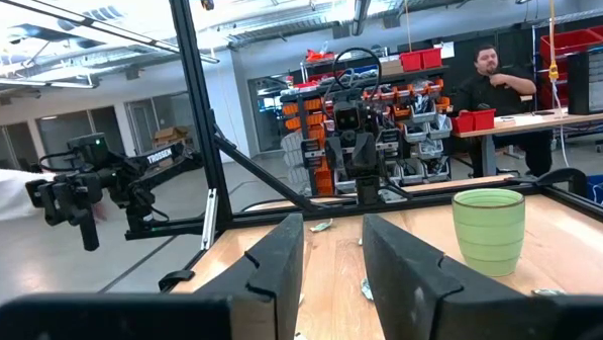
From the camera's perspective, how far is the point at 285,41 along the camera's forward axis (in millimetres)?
5262

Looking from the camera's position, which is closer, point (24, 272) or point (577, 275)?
point (577, 275)

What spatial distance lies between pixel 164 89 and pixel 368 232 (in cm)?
581.6

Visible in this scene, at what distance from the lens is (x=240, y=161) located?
0.776 metres

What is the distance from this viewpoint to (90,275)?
8.832 feet

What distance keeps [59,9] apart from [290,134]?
2.670m

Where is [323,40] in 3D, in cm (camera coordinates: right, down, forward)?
(35.4, -205.0, 521.0)

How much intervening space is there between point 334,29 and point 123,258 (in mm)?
4291

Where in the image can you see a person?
(495, 83)

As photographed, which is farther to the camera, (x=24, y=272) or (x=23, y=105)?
(x=23, y=105)

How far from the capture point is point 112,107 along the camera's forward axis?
5.288 meters

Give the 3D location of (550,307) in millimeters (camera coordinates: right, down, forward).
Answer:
(28, 15, 36)

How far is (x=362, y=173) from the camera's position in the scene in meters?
0.757

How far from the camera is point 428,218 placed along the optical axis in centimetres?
68.5

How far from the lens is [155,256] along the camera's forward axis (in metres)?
2.938

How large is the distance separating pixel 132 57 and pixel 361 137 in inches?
219.74

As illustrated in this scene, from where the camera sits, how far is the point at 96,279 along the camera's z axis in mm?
2614
